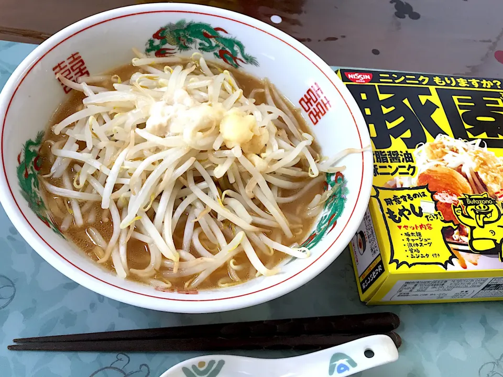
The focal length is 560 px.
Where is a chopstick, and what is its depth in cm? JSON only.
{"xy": [199, 344], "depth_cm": 31.5}
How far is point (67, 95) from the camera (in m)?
0.345
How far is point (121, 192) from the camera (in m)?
0.317
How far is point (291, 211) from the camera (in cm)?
34.6
